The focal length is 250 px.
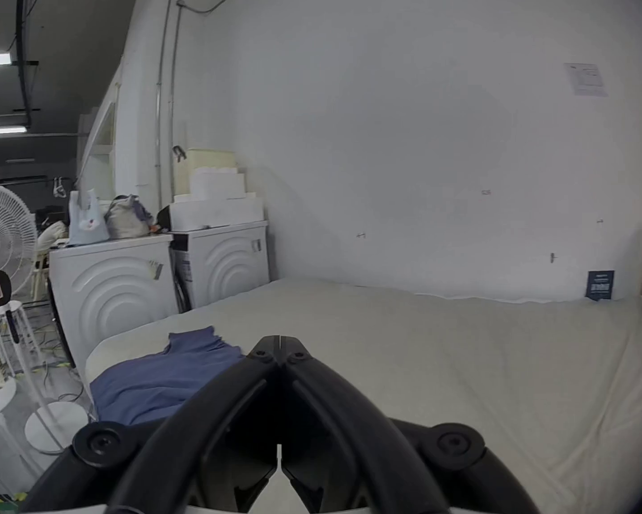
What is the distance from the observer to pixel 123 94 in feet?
5.38

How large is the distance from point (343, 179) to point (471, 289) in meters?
0.88

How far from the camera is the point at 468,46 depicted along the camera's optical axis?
811 mm

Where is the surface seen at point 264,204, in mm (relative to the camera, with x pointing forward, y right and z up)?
(1706, -387, 364)

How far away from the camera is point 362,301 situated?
3.587 ft

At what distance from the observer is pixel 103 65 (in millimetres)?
2326

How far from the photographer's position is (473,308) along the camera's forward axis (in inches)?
35.85

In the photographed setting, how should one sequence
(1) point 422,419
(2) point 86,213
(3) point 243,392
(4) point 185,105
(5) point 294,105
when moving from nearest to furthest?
(3) point 243,392, (1) point 422,419, (2) point 86,213, (5) point 294,105, (4) point 185,105

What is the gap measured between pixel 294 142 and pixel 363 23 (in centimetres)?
87.5

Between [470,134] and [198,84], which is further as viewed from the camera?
[198,84]

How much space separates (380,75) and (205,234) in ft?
4.08

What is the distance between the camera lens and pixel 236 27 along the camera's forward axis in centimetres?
151.2

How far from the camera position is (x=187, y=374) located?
0.58m

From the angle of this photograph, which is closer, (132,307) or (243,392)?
(243,392)

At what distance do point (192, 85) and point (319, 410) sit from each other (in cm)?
259.5

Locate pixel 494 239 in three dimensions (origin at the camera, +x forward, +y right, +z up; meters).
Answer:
(0.992, 0.788, 0.056)

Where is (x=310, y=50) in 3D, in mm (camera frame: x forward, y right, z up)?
(1251, -18, 1293)

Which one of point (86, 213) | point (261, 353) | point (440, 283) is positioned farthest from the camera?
point (440, 283)

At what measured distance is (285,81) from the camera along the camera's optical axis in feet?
4.60

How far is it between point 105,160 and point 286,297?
489.0 centimetres

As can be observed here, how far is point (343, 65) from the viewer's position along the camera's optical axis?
117.5 centimetres

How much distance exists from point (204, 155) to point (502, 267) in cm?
171.8

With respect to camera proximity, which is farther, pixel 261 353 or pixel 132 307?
pixel 132 307
